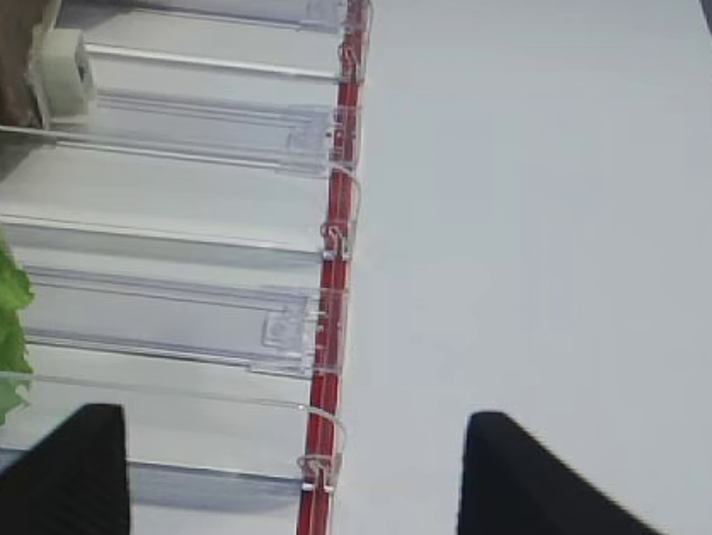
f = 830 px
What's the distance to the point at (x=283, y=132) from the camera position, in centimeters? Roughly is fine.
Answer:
Roughly 40 centimeters.
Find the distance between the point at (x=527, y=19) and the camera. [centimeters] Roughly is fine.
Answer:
Maybe 47 centimeters.
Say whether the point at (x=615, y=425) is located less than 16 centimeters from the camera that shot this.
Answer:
No
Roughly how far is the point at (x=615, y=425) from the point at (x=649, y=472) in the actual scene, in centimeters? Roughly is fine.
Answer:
About 2 centimeters.
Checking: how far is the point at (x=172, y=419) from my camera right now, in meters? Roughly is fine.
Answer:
Estimated at 0.30 meters.
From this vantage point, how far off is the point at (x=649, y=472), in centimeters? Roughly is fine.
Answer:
Looks like 31 centimeters.
